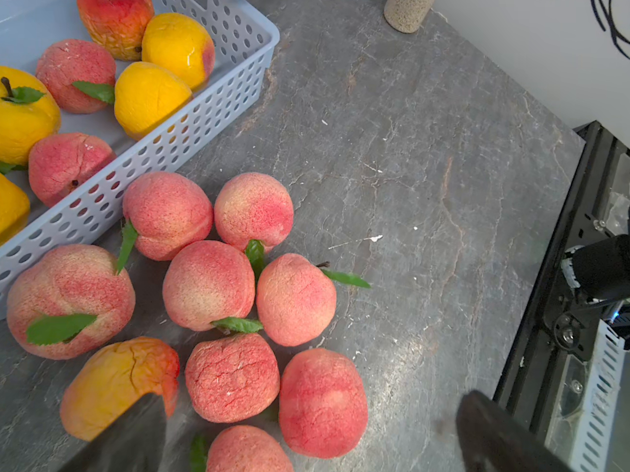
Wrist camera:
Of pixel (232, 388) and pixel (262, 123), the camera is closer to pixel (232, 388).
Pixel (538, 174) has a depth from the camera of 48.3cm.
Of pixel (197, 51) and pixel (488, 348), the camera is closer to pixel (197, 51).
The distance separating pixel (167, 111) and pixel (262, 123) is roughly 12.1cm.
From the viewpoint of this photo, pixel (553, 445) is 34.3cm away.
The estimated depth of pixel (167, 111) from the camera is 27.5cm.
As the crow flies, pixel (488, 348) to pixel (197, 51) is 42.1cm.
